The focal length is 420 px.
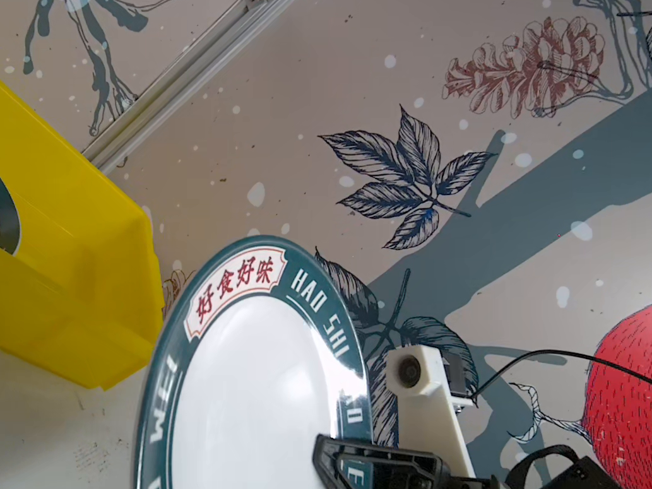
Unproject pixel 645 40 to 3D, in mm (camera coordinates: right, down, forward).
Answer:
(351, -214, 612)

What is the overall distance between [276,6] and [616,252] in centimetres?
54.3

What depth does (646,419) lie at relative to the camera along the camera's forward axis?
0.581 metres

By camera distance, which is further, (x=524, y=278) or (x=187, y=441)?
(x=524, y=278)

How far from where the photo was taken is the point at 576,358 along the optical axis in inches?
23.40

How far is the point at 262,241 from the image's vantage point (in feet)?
0.626

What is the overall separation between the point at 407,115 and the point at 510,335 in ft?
0.993

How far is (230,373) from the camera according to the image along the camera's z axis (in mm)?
172

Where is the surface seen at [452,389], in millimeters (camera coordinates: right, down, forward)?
(81, 92, 307)

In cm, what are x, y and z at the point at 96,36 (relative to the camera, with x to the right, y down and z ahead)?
(-30.6, -26.2, 53.7)

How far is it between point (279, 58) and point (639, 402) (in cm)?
62.4

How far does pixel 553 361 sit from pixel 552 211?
173mm

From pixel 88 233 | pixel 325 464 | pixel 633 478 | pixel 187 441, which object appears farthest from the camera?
pixel 633 478

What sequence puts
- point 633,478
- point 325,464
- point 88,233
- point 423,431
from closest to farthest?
1. point 325,464
2. point 423,431
3. point 88,233
4. point 633,478

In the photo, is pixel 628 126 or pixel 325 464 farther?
pixel 628 126

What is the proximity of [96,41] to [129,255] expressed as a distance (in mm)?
275

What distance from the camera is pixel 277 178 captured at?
66.3 centimetres

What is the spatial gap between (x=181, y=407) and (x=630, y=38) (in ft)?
2.201

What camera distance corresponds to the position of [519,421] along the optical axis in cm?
59.6

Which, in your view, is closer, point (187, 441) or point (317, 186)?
point (187, 441)

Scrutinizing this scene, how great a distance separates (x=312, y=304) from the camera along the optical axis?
23.3cm

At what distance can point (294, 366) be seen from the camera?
218mm

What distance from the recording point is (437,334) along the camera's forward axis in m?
0.617
